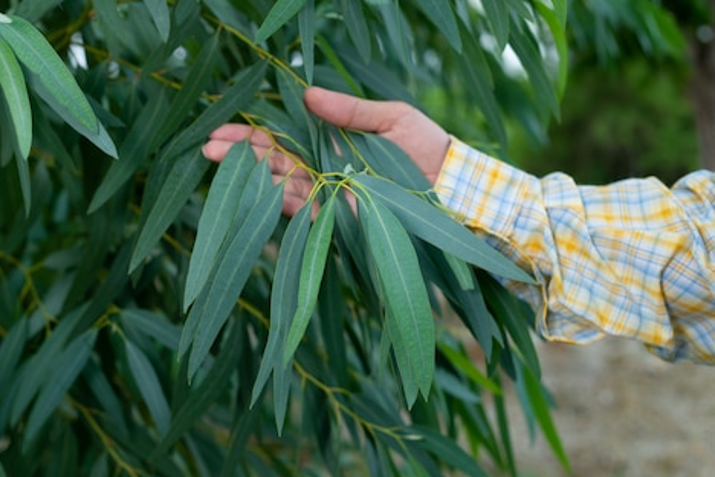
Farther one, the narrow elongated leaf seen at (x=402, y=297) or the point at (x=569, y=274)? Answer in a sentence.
The point at (x=569, y=274) is further.
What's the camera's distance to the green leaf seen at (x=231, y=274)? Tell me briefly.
Roughly 110.4 centimetres.
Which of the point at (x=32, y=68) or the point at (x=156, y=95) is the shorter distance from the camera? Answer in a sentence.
That's the point at (x=32, y=68).
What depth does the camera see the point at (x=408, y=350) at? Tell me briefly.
Depth: 104.1 centimetres.
